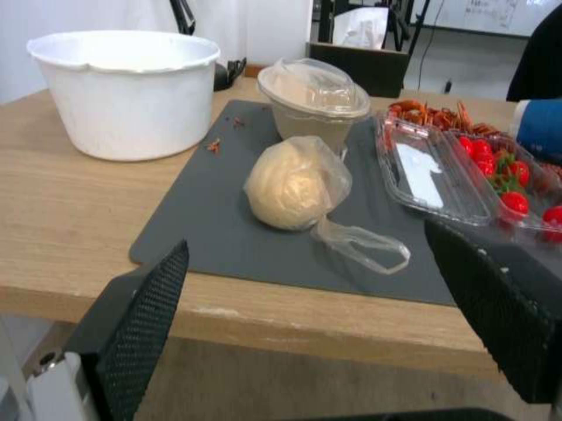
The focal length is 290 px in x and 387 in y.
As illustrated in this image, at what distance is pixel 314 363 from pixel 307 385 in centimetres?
7.5

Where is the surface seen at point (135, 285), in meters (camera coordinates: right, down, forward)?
(-0.044, 0.017, 0.086)

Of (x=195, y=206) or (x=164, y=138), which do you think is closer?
(x=195, y=206)

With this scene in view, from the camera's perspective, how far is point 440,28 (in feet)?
7.573

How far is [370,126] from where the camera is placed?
0.499 m

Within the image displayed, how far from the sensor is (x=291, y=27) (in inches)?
27.09

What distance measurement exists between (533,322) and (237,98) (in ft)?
1.894

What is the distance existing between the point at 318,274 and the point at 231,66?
57.1cm

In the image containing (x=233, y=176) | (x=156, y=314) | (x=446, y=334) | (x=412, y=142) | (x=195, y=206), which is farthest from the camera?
(x=412, y=142)

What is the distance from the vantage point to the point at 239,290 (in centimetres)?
22.4

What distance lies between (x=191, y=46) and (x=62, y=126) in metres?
0.214

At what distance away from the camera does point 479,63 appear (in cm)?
254.7

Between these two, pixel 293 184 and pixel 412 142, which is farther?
pixel 412 142

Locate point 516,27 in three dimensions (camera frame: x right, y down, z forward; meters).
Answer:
(1.910, -1.123, 2.284)

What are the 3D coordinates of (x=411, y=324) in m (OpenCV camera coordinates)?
(0.097, 0.062, 0.209)

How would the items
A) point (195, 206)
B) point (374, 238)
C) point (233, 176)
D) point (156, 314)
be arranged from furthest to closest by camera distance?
1. point (233, 176)
2. point (195, 206)
3. point (374, 238)
4. point (156, 314)

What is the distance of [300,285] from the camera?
230mm

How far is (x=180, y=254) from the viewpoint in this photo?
112 millimetres

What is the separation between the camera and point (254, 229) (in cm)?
27.8

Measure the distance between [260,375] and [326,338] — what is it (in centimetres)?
88.4

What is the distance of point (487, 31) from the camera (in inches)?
90.44

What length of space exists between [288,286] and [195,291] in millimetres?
73

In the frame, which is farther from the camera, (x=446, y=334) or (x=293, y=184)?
(x=293, y=184)
